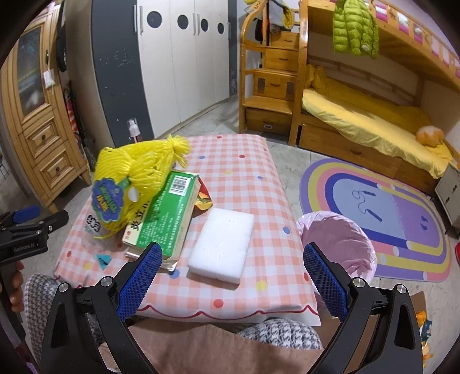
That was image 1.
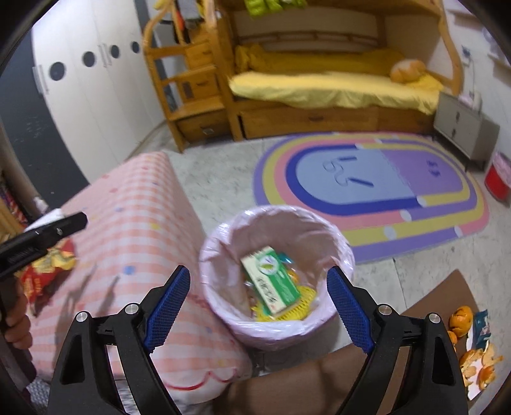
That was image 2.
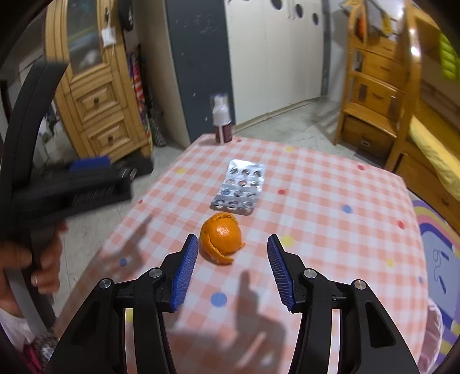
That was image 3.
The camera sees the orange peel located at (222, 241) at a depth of 159 mm.
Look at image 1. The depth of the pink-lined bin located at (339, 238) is 492 mm.
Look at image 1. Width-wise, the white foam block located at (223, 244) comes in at 68 mm.
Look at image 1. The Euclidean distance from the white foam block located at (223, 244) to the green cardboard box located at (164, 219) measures 91 mm.
